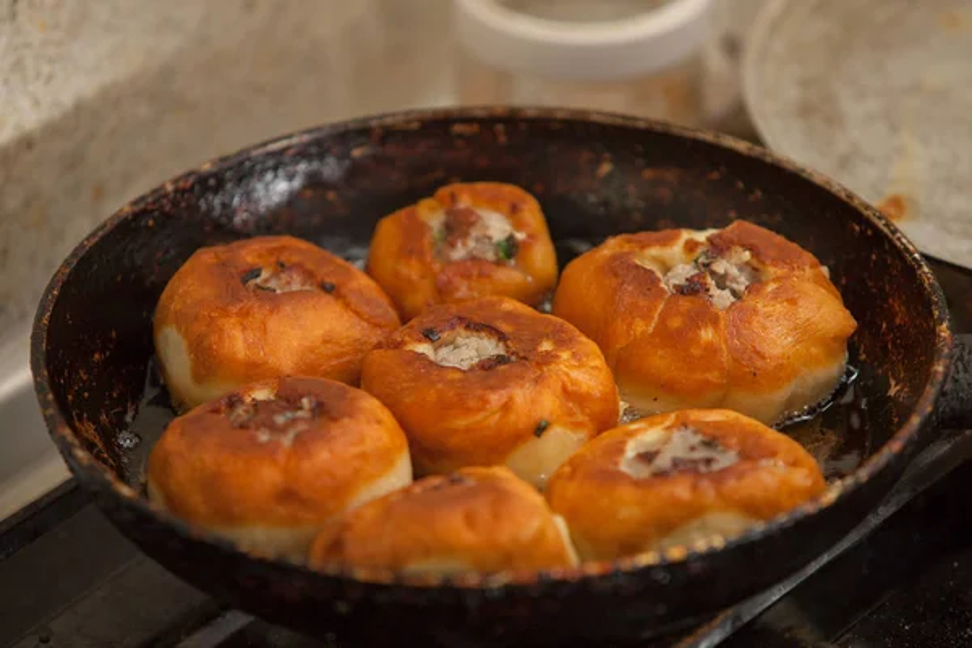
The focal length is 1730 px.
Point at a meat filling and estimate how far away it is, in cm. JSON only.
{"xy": [676, 454], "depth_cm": 52.4}
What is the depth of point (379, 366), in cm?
56.5
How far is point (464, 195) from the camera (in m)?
0.663
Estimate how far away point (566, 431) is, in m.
0.552
